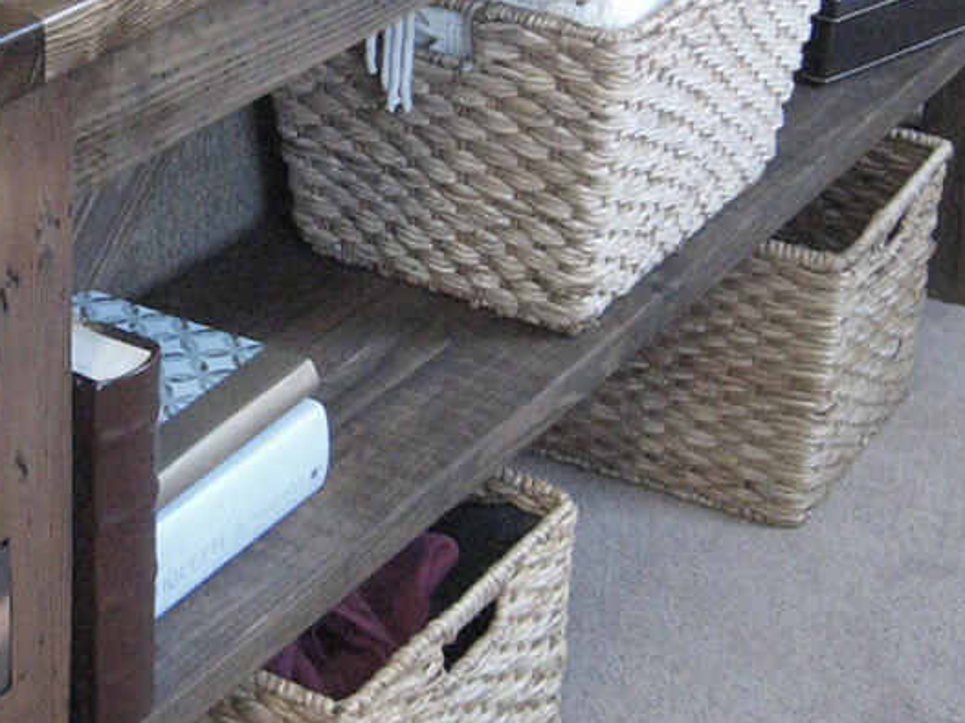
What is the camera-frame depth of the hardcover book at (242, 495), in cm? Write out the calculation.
Edges: (315, 399), (156, 616)
True span across the line of sight ≈ 16.6 cm
Span in the image = √((315 − 156)² + (616 − 399)²) = 269 px
Focal length ≈ 2350 px
Distance from the camera = focal length × true span ÷ span in the image = 2350 × 16.6 ÷ 269 = 145.0 cm
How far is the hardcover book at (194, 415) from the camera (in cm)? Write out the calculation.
Edges: (81, 295), (174, 501)
True span across the line of sight ≈ 14.5 cm
Span in the image = √((174 − 81)² + (501 − 295)²) = 226 px
Distance from the camera = focal length × true span ÷ span in the image = 2350 × 14.5 ÷ 226 = 150.8 cm
